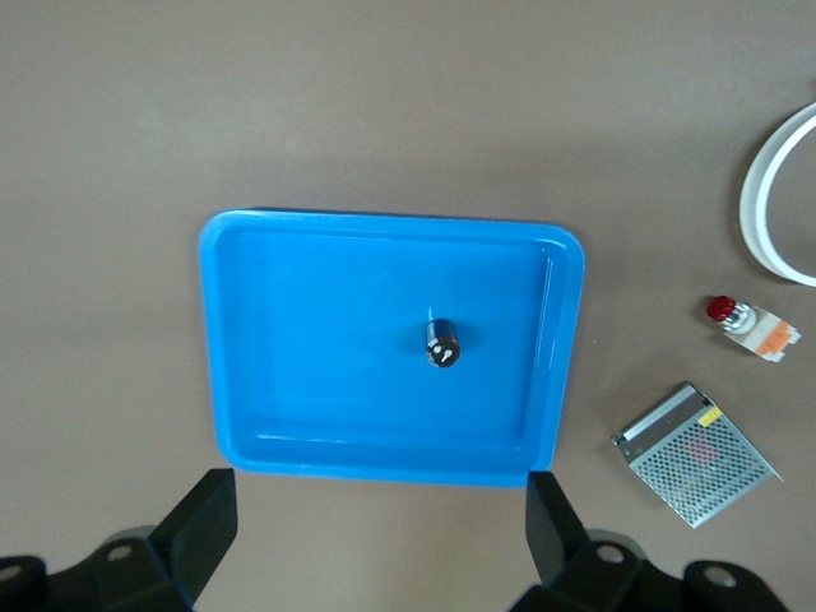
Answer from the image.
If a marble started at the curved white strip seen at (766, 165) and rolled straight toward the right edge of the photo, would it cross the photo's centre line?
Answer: No.
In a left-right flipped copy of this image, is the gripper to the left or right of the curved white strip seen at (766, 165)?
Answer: Right.
